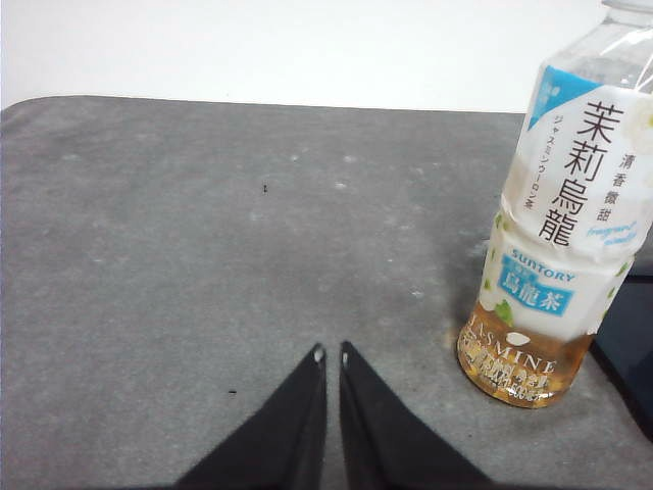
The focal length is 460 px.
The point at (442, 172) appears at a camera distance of 520 mm.
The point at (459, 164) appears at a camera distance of 537 mm.
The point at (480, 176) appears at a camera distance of 514 mm.
